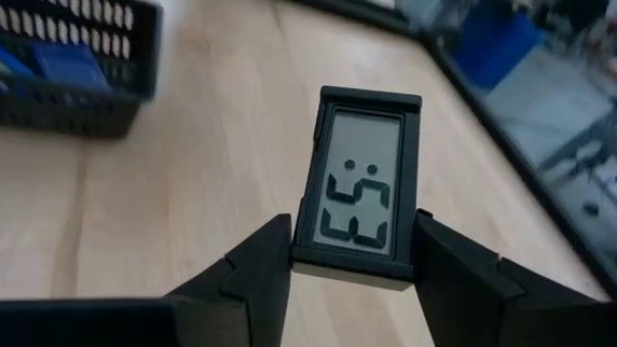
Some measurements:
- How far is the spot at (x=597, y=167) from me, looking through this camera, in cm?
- About 229.3 cm from the camera.
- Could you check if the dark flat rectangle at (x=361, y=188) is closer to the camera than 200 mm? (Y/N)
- Y
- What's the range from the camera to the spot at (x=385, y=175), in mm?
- Estimated at 99 mm.
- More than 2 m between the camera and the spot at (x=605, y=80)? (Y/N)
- Y
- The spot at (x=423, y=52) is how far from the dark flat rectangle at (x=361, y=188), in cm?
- Just about 56.9 cm.
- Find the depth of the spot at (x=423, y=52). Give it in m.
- It's 0.592 m away.
